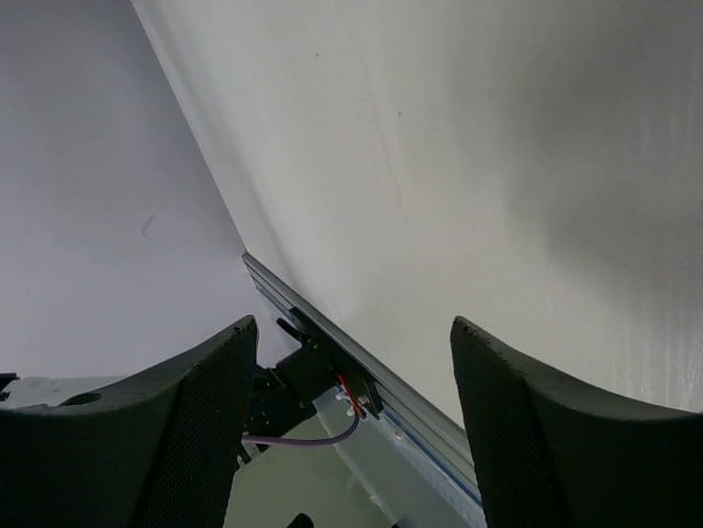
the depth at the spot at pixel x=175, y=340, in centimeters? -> 69.5 cm
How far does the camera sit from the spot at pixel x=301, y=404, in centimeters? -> 49.3 cm
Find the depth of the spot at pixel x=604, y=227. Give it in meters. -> 0.149 m
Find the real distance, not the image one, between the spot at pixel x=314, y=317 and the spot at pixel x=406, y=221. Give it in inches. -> 12.0 in
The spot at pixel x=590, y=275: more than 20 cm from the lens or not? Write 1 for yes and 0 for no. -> 0
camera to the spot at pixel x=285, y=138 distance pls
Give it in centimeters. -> 34.3 cm
